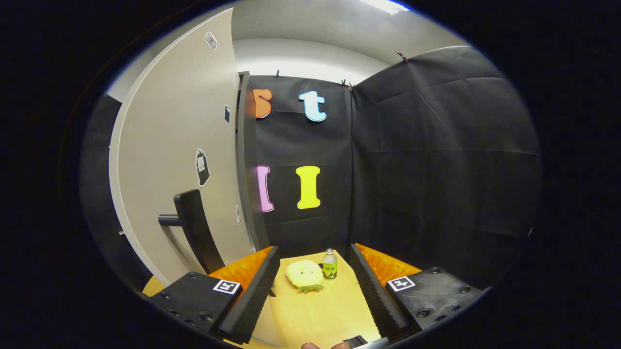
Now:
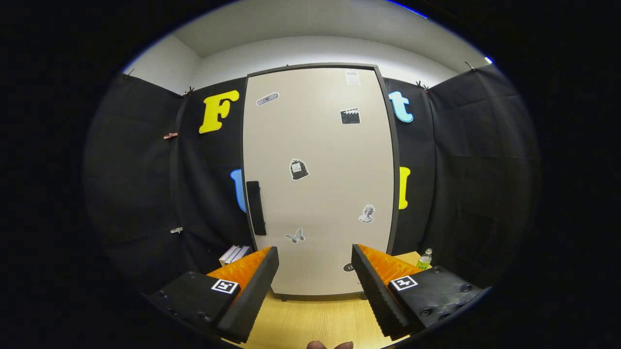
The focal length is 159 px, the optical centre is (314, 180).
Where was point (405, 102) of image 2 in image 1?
[320, 101]
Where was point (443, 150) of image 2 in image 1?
[360, 147]
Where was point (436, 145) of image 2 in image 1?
[353, 143]
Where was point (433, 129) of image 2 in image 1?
[351, 127]
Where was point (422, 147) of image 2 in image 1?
[335, 145]
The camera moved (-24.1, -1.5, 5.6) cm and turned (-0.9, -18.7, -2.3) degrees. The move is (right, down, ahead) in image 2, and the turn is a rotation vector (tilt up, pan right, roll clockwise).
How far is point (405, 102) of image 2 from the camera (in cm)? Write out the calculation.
Match in image 1: (320, 101)
Lens distortion: too large to triangulate
Depth ≈ 80.3 cm
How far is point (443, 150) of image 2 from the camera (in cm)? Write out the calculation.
Match in image 1: (360, 147)
Lens distortion: too large to triangulate
Depth ≈ 77.6 cm
